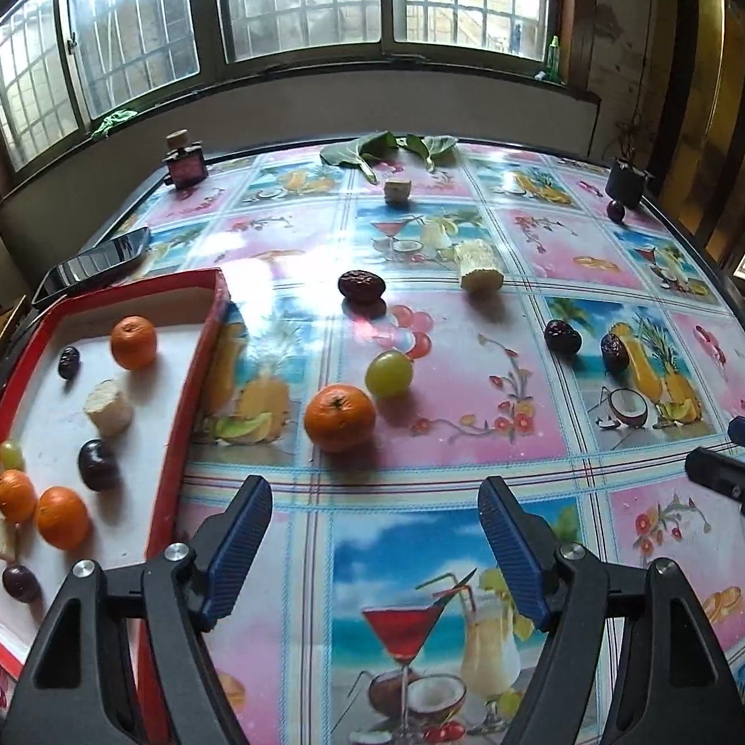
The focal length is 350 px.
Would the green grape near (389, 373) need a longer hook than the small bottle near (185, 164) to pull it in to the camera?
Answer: No.
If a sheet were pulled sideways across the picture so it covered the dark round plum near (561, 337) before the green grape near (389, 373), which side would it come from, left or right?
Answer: Right.
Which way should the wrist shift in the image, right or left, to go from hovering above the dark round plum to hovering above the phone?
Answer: Left.
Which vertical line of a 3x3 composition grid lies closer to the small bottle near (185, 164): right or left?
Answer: Left.
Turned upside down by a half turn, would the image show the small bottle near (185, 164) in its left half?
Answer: No.
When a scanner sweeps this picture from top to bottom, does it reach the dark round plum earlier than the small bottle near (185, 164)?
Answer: No.
